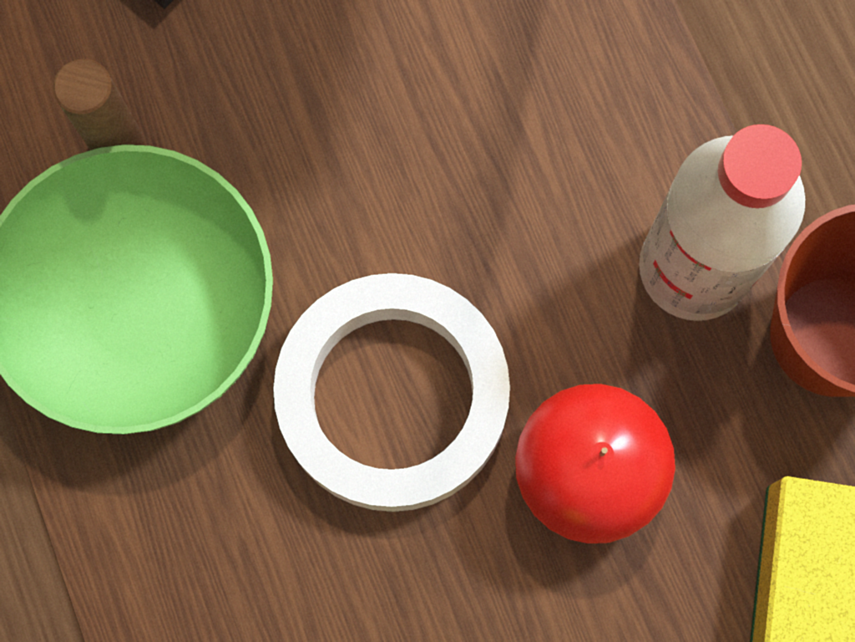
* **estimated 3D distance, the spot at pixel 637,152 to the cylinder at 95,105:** 264 mm.
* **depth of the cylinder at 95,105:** 676 mm.
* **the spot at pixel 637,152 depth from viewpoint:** 753 mm.
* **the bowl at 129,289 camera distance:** 736 mm.
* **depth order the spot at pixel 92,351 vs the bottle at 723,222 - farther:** The spot at pixel 92,351.
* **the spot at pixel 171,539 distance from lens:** 714 mm.
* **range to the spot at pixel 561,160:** 753 mm.
